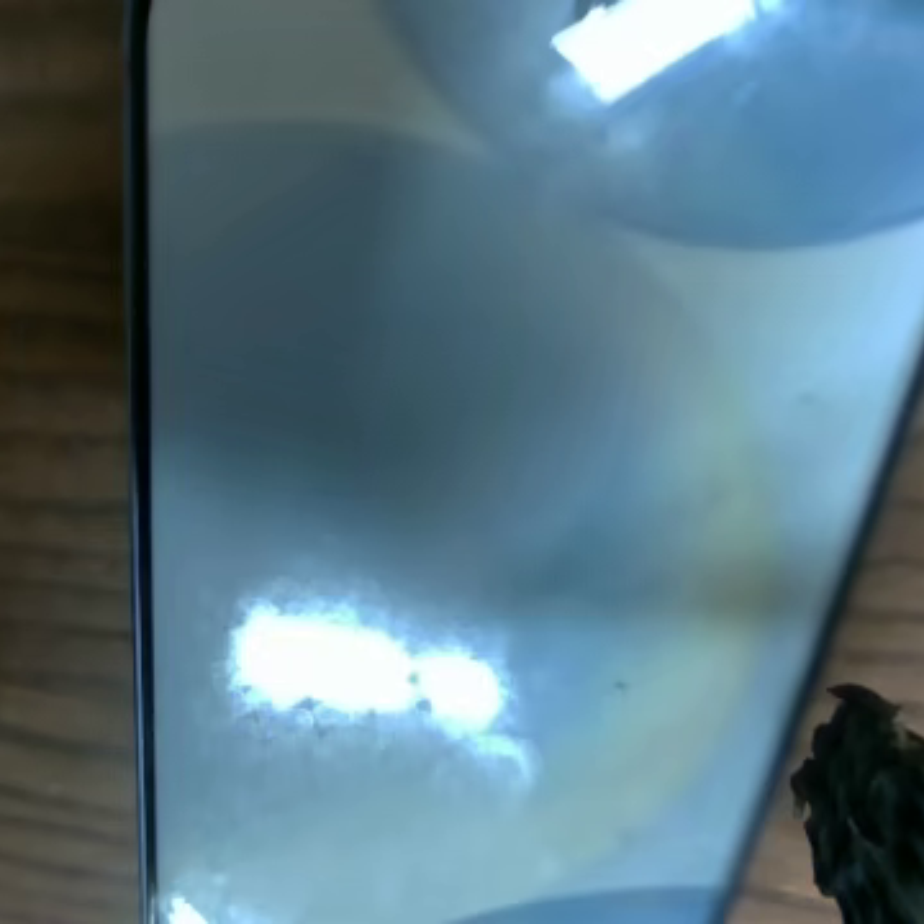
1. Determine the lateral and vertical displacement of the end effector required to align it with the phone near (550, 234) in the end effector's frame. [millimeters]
Right 20 mm and up 56 mm.
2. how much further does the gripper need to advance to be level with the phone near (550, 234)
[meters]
~0.012 m.
